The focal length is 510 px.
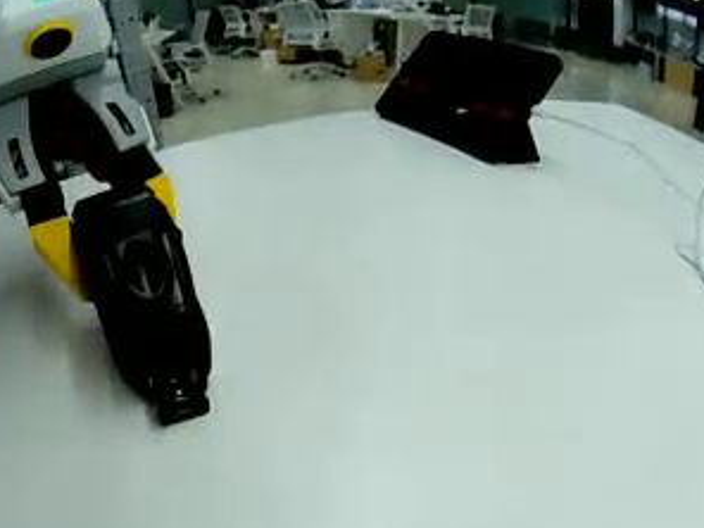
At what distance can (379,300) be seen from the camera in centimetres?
28.3

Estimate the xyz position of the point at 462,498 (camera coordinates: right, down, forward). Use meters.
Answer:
(0.046, 0.086, 0.175)

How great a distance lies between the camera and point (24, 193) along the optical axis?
0.227 metres

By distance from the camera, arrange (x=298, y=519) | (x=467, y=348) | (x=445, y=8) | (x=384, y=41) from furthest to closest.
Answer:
(x=445, y=8), (x=384, y=41), (x=467, y=348), (x=298, y=519)

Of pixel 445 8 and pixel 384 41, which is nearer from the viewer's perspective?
pixel 384 41

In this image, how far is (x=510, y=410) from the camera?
0.216 meters

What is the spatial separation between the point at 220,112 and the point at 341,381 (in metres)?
3.258

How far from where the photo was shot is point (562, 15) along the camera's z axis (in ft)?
16.097

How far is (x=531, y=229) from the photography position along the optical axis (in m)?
0.373

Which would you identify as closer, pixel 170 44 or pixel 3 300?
pixel 3 300

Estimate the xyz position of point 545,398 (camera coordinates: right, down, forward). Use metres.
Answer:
(0.095, 0.059, 0.223)

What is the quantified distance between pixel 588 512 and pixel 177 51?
166.41 inches

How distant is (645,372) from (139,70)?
0.930m

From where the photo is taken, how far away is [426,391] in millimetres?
224

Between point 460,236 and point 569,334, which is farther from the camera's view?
point 460,236

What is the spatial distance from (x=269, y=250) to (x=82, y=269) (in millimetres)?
133

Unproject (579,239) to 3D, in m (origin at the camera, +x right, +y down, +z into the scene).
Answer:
(0.178, -0.026, 0.366)

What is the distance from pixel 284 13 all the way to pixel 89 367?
4503mm

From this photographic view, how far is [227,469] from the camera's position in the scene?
0.592 feet

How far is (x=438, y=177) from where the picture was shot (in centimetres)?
45.0

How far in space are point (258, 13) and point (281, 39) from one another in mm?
616

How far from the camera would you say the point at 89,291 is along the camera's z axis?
22.8 centimetres

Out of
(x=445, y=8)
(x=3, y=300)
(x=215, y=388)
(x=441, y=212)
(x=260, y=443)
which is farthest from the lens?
(x=445, y=8)
